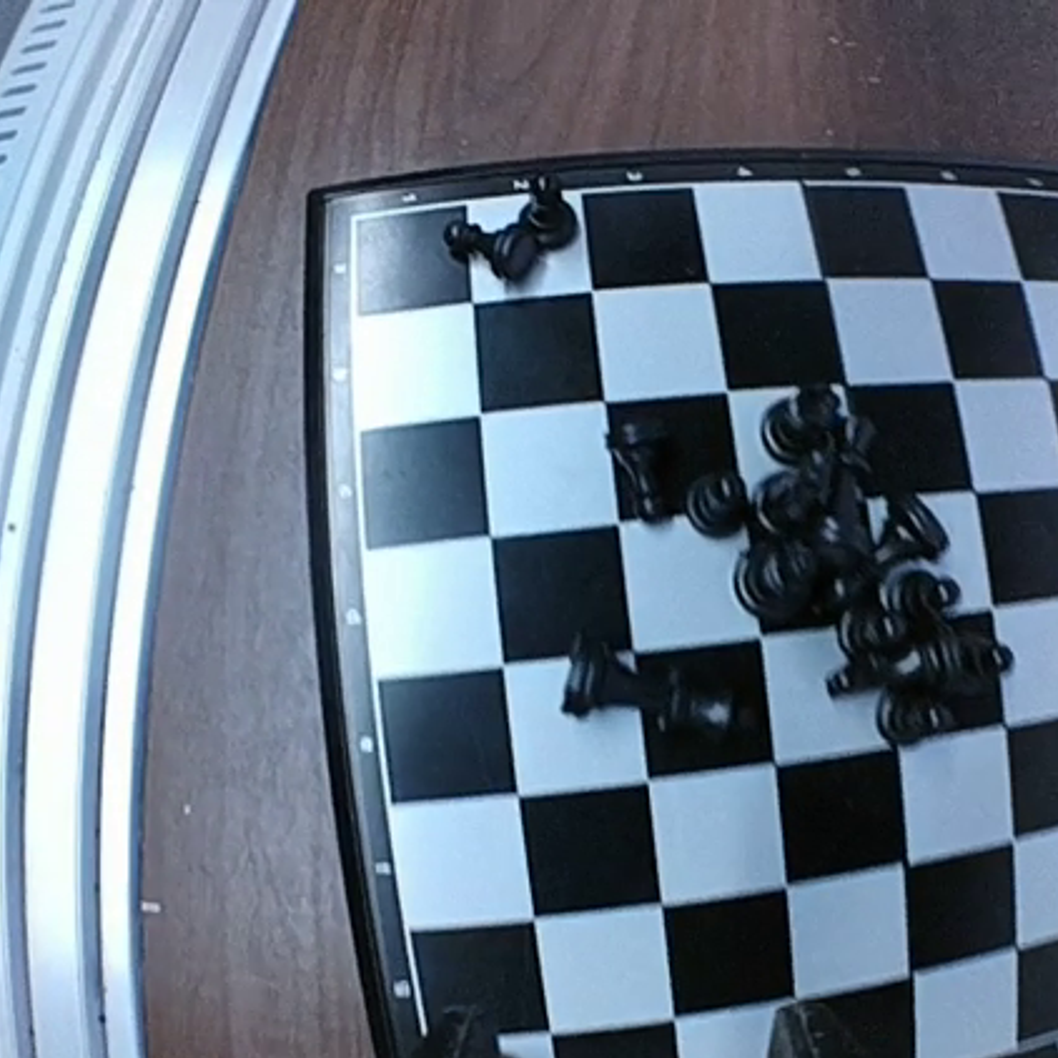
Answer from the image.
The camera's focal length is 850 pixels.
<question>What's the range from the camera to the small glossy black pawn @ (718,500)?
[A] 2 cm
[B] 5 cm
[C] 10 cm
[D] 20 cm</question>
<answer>D</answer>
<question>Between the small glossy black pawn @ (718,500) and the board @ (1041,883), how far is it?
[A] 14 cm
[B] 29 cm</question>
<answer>A</answer>
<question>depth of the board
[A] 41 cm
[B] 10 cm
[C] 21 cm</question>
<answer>C</answer>
